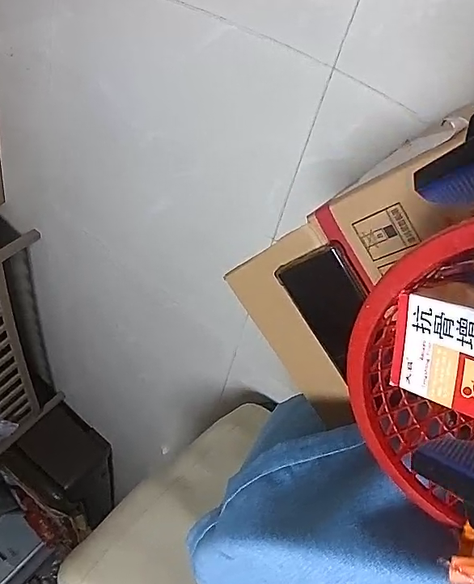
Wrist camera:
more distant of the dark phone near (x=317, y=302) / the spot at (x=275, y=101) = the spot at (x=275, y=101)
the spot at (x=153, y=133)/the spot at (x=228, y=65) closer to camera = the spot at (x=228, y=65)
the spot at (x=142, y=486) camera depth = 105 centimeters
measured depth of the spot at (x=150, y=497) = 100 centimeters
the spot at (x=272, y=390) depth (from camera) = 136 centimeters
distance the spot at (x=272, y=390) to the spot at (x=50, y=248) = 99 centimeters
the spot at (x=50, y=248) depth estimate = 176 centimeters
